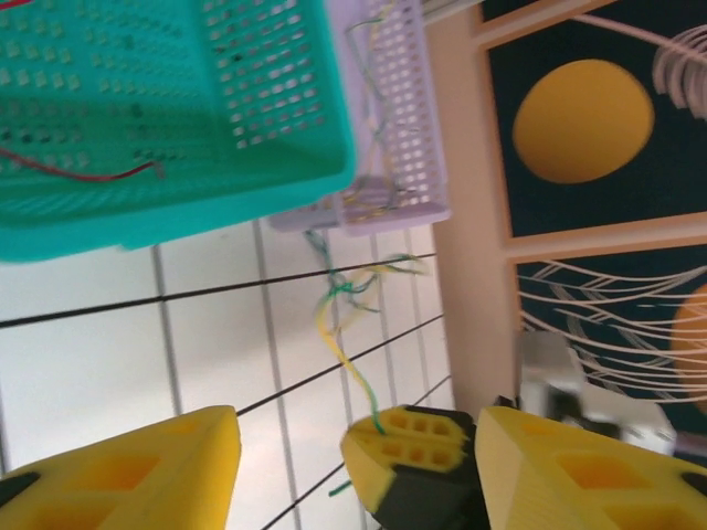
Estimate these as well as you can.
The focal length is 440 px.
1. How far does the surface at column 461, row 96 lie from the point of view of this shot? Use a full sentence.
From the viewpoint of this photo, the surface at column 461, row 96 is 72.6 centimeters away.
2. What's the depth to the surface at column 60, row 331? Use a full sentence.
The z-distance from the camera to the surface at column 60, row 331 is 24.6 centimeters.
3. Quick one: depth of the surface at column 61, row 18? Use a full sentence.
From the viewpoint of this photo, the surface at column 61, row 18 is 26.0 centimeters away.
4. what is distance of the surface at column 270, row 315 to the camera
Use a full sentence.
From where the picture was taken, the surface at column 270, row 315 is about 38.7 centimeters away.
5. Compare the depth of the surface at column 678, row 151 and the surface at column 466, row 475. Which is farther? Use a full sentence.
Comparing the surface at column 678, row 151 with the surface at column 466, row 475, the object at greater depth is the surface at column 678, row 151.
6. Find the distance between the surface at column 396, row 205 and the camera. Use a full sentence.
Seen from the camera, the surface at column 396, row 205 lies at a depth of 55.9 centimeters.
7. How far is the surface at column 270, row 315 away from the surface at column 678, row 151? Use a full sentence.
The surface at column 270, row 315 and the surface at column 678, row 151 sit about 58.2 centimeters from each other.
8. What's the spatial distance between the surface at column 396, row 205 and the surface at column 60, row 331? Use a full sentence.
In the real scene, the surface at column 396, row 205 and the surface at column 60, row 331 are separated by 40.1 centimeters, point to point.
